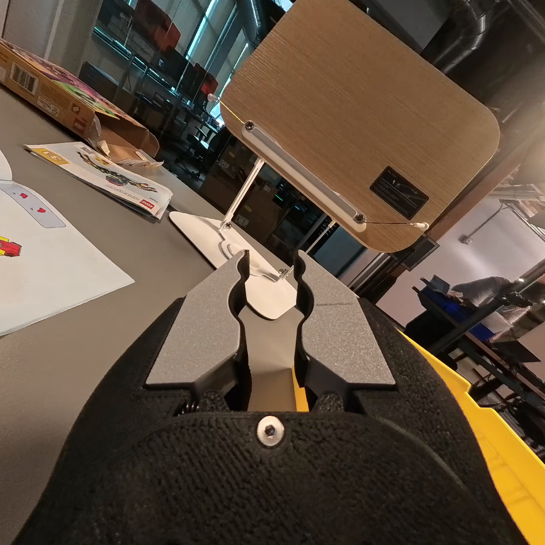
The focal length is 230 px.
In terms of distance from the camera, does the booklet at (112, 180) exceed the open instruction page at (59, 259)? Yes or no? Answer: Yes.
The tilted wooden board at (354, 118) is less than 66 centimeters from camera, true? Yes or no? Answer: Yes.
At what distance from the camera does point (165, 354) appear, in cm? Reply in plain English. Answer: 7.2 centimeters.
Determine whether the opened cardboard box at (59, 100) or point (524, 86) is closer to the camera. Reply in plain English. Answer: The opened cardboard box at (59, 100) is nearer.
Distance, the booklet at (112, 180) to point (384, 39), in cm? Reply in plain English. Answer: My estimate is 40.7 centimeters.
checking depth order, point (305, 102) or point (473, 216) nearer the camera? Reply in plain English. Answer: The closer one is point (305, 102).
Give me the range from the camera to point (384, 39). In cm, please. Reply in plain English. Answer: Maybe 30.6 centimeters.
